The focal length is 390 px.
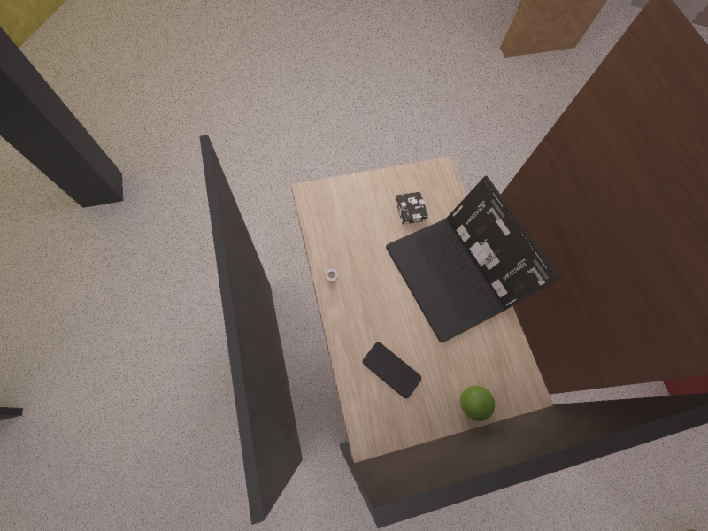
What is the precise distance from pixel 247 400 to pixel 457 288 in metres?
0.61

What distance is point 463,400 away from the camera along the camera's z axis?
90.1 cm

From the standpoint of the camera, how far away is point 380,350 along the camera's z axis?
973 millimetres

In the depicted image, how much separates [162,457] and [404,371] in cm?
123.7

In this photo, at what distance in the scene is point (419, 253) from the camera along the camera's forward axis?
1078 mm

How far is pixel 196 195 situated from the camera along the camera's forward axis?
2.07 meters

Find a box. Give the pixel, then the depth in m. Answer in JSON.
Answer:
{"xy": [411, 208], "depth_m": 1.112}

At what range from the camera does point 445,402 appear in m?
0.94

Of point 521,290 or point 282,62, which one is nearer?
point 521,290

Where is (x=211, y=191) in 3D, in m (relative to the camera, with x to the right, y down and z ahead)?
(-0.312, -0.162, 0.849)

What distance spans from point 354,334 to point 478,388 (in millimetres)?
322

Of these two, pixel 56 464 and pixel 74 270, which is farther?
pixel 74 270

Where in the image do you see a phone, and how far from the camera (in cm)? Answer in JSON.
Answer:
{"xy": [392, 370], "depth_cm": 95.7}

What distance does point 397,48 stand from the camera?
2.58 metres

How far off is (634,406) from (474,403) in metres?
0.32

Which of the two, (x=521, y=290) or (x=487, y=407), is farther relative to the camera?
(x=521, y=290)

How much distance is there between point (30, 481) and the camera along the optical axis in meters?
1.54

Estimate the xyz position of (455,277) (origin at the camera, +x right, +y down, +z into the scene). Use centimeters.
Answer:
(27.7, 3.3, 105.6)

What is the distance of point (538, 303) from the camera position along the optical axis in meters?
1.50

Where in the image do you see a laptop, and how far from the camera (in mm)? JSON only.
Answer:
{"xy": [471, 263], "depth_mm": 1077}
